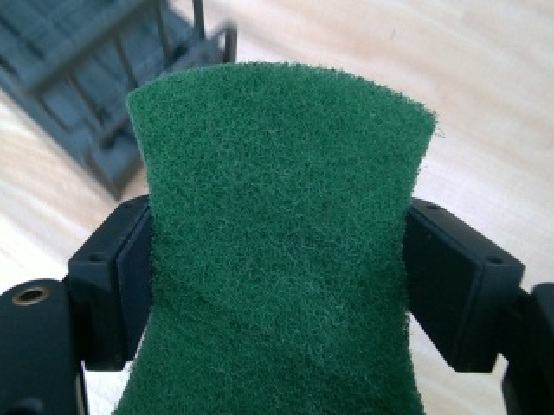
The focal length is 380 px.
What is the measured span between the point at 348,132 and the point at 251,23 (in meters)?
0.192

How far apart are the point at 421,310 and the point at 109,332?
64 mm

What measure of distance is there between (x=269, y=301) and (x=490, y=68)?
24.6 cm

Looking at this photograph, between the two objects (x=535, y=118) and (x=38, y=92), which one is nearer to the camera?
(x=38, y=92)

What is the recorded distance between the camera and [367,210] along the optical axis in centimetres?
8.4

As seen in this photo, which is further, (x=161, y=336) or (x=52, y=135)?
(x=52, y=135)

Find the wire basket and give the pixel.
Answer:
(94, 78)

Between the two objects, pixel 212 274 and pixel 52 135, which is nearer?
pixel 212 274

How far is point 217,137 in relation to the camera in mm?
81

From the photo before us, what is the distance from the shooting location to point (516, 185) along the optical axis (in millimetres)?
229

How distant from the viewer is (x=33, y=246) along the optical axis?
0.187 metres

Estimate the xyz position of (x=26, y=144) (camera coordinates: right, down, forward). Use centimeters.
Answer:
(-14.2, -3.6, 20.2)

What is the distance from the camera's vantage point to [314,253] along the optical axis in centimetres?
8.2

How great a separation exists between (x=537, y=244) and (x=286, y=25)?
0.197 meters

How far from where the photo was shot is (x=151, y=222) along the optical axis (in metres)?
0.083

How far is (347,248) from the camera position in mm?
83

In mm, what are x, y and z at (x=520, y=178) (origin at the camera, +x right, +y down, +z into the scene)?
(141, -17, 230)

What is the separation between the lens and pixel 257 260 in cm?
8.1
